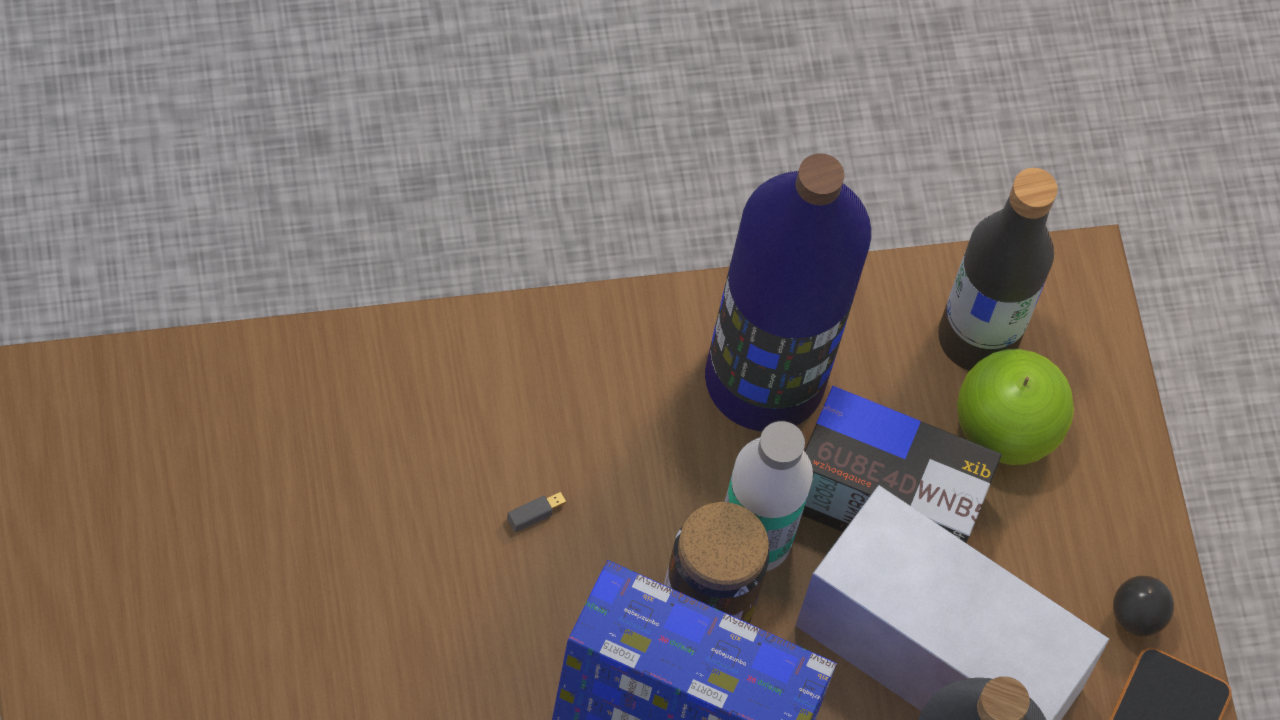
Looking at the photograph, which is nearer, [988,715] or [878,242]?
[988,715]

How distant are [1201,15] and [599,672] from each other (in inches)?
55.14

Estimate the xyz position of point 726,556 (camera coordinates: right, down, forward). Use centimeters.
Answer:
(5.8, 13.2, 264.0)

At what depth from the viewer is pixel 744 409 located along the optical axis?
2.793 metres

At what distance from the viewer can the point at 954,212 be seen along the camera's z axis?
11.825 ft

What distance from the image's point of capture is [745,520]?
8.704 ft

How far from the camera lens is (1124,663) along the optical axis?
108.86 inches

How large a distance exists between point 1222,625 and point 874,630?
851mm

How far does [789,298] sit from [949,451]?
0.194 metres

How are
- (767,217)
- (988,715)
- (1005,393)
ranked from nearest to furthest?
(988,715)
(767,217)
(1005,393)

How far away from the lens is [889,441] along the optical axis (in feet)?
8.986

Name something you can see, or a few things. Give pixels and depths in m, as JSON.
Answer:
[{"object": "plug", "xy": [534, 511], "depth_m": 2.760}, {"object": "bottle", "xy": [787, 295], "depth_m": 2.622}]

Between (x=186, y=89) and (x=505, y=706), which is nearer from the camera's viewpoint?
(x=505, y=706)

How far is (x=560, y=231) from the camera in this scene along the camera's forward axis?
3.560 meters

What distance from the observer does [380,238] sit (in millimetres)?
3541

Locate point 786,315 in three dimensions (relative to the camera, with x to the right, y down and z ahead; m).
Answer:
(0.099, -0.030, 2.648)

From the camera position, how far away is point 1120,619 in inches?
108.37

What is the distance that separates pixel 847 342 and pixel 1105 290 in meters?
0.199
